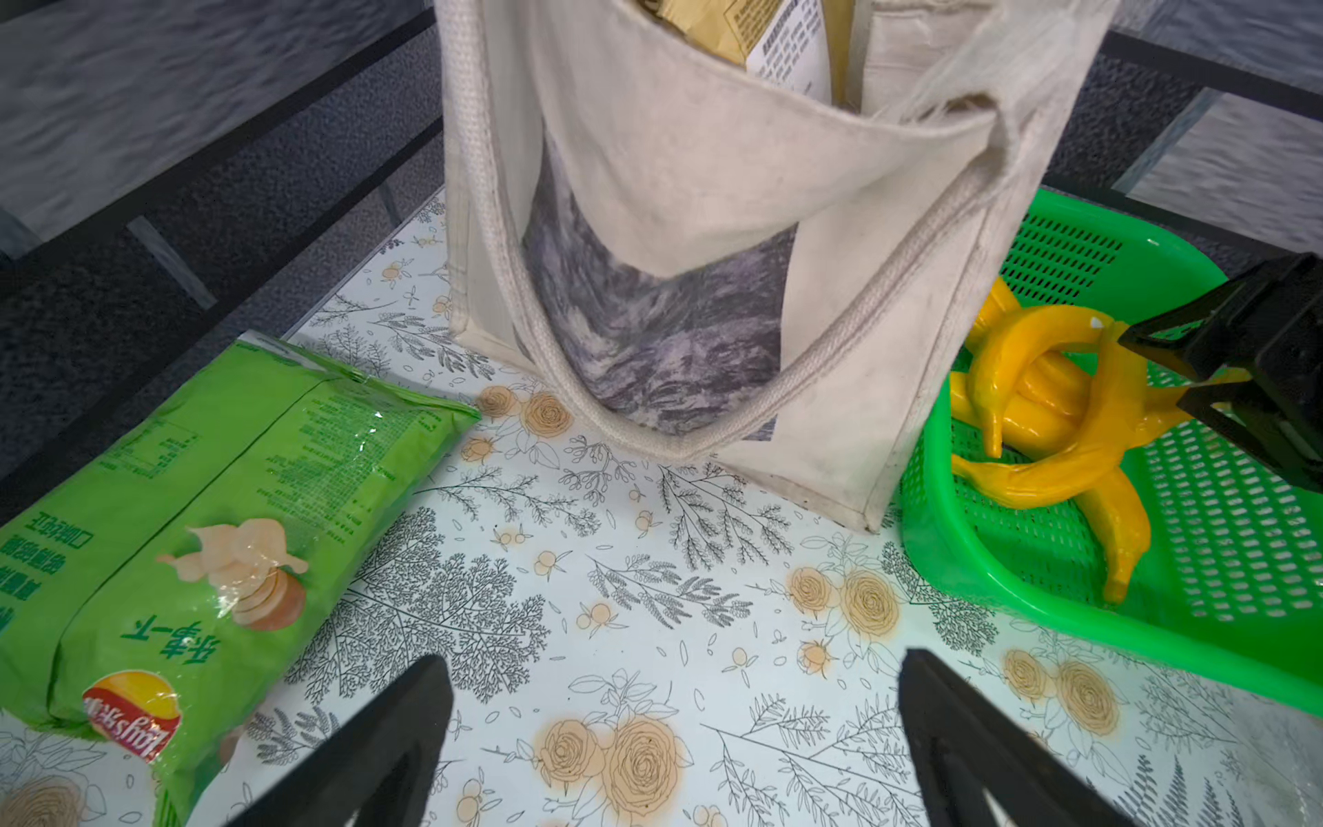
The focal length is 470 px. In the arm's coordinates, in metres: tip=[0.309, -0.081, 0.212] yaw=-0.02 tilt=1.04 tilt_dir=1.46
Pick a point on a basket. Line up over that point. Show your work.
Basket: pixel (1219, 613)
Spot straight below the gripper: (614, 707)
Offset right in the picture ≈ 0.393 m
Offset up in the picture ≈ 0.049 m
Picture right, in the arm's axes = (cos(yaw), sin(yaw)) = (cos(-0.02), sin(-0.02)) = (1.000, -0.020)
Picture up, in the arm's axes = (-sin(yaw), cos(yaw)) = (0.020, 1.000)
Move = offset right × picture right + offset up × picture up = 0.393 × (1.000, -0.020) + 0.049 × (0.020, 1.000) = (0.394, 0.041) m
New position = tip + move = (0.309, -0.081) + (0.394, 0.041) = (0.703, -0.040) m
Distance to move = √(0.394² + 0.041²) = 0.396 m
Lined up already (within 0.02 m)? 0.396 ≥ 0.02, so no
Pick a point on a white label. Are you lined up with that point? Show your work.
White label: pixel (787, 58)
Spot straight below the gripper: (614, 707)
Offset right in the picture ≈ 0.052 m
Offset up in the picture ≈ 0.229 m
Picture right, in the arm's axes = (cos(yaw), sin(yaw)) = (cos(-0.02), sin(-0.02)) = (1.000, -0.020)
Picture up, in the arm's axes = (-sin(yaw), cos(yaw)) = (0.020, 1.000)
Move = offset right × picture right + offset up × picture up = 0.052 × (1.000, -0.020) + 0.229 × (0.020, 1.000) = (0.057, 0.228) m
New position = tip + move = (0.309, -0.081) + (0.057, 0.228) = (0.366, 0.147) m
Distance to move = √(0.057² + 0.228²) = 0.235 m
Lined up (within 0.02 m)? 0.235 ≥ 0.02, so no
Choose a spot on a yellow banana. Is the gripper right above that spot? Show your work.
Yellow banana: pixel (1044, 329)
Spot straight below the gripper: (614, 707)
Offset right in the picture ≈ 0.317 m
Offset up in the picture ≈ 0.236 m
Picture right, in the arm's axes = (cos(yaw), sin(yaw)) = (cos(-0.02), sin(-0.02)) = (1.000, -0.020)
Picture up, in the arm's axes = (-sin(yaw), cos(yaw)) = (0.020, 1.000)
Move = offset right × picture right + offset up × picture up = 0.317 × (1.000, -0.020) + 0.236 × (0.020, 1.000) = (0.322, 0.230) m
New position = tip + move = (0.309, -0.081) + (0.322, 0.230) = (0.631, 0.149) m
Distance to move = √(0.322² + 0.230²) = 0.396 m
Lined up (within 0.02 m)? 0.396 ≥ 0.02, so no
